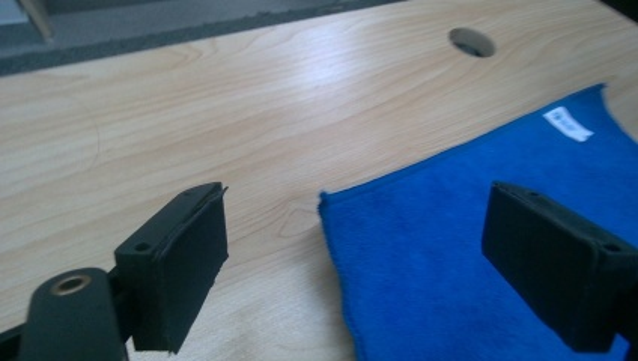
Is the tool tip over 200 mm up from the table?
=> no
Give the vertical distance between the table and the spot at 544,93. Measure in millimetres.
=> ~0 mm
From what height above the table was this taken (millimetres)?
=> ~173 mm
